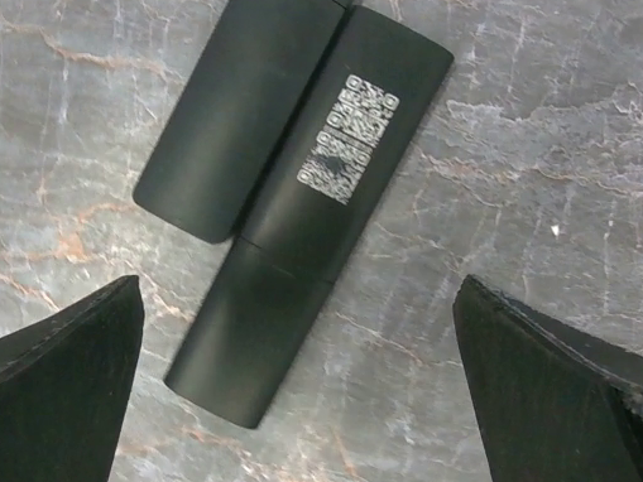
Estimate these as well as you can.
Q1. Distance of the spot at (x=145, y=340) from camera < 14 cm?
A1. No.

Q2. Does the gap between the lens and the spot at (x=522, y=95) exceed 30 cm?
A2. No.

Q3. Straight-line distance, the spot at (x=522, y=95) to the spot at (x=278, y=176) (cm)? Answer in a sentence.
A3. That's roughly 9.3 cm.

